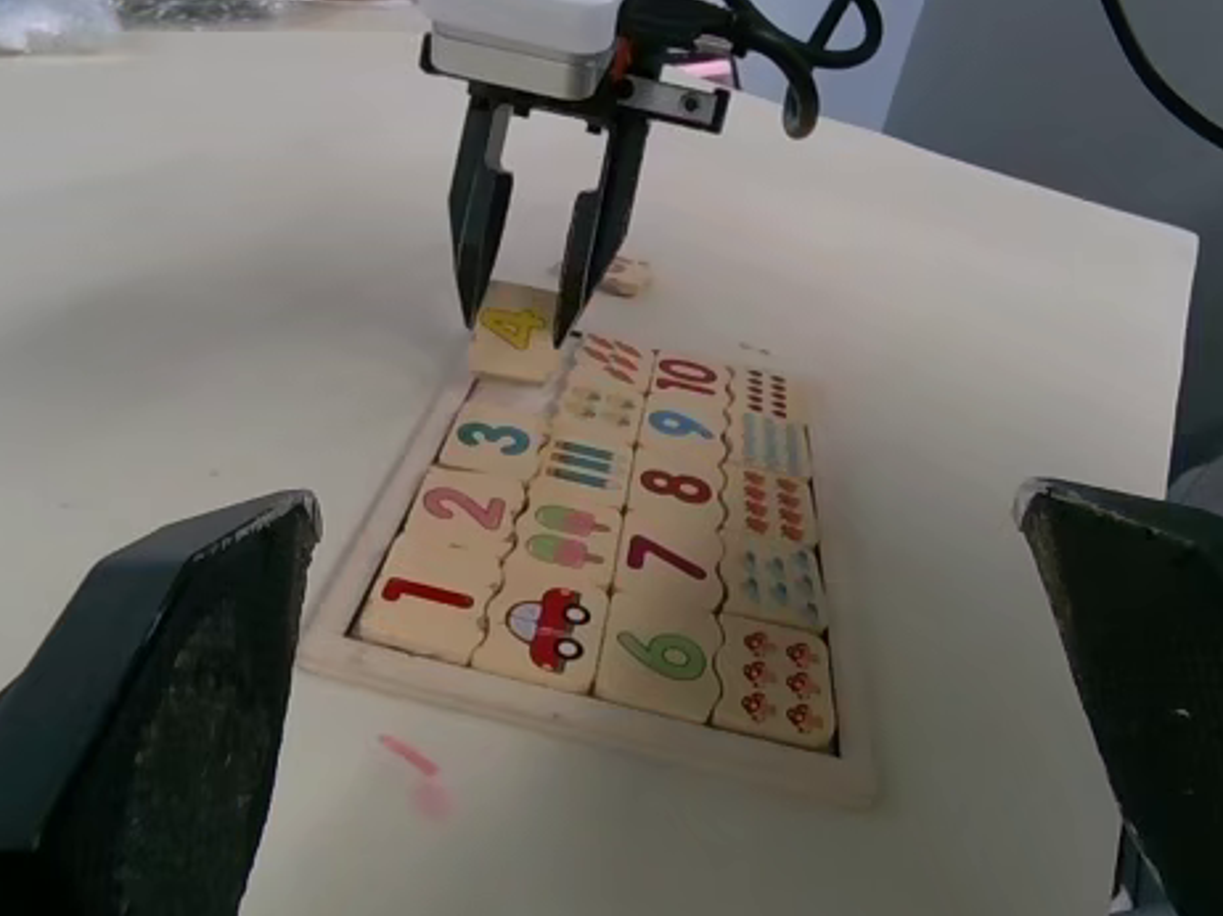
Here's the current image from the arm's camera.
the tile near (660, 649) width, estimated: 2.6 cm
